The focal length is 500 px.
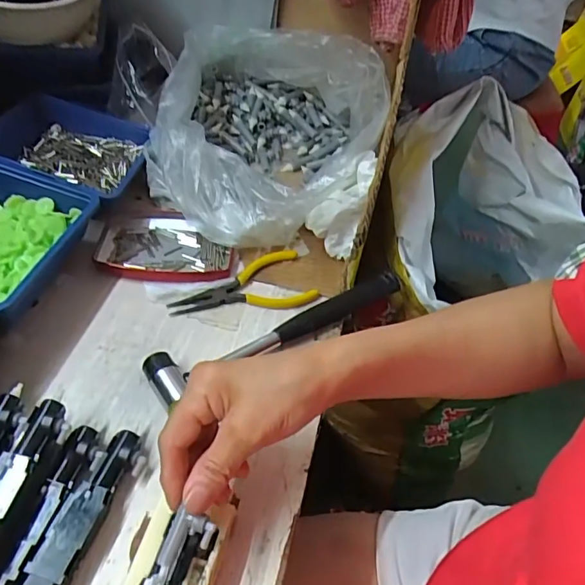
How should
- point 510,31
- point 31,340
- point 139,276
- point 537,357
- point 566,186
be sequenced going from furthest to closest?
point 510,31, point 566,186, point 139,276, point 31,340, point 537,357

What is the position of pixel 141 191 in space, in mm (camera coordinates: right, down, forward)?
(-157, -105, 523)

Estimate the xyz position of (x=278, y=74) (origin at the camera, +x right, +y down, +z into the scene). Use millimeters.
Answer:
(-17, -258, 591)

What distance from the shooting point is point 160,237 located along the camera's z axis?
48.8 cm

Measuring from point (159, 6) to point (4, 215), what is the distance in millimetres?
390

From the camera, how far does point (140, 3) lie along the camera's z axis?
0.695m

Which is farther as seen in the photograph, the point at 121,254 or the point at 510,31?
the point at 510,31

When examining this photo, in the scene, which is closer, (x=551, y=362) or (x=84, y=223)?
(x=551, y=362)

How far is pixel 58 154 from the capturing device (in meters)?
0.514

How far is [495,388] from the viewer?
0.348 meters

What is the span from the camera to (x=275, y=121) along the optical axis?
60.3cm

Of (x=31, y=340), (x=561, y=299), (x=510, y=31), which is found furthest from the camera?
(x=510, y=31)

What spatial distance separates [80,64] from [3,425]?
38.1 cm

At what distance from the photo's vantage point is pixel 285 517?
1.050ft

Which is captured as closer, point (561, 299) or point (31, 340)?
point (561, 299)

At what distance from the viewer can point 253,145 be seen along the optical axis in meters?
0.594

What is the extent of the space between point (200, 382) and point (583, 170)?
3.802 feet

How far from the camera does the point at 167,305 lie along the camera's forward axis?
0.429m

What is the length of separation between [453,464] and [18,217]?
2.472ft

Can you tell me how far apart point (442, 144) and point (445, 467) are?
1.837 feet

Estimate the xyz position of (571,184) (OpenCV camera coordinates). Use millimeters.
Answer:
(386, -150, 695)

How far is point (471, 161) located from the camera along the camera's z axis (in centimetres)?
71.4

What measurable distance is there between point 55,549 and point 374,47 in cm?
50.9
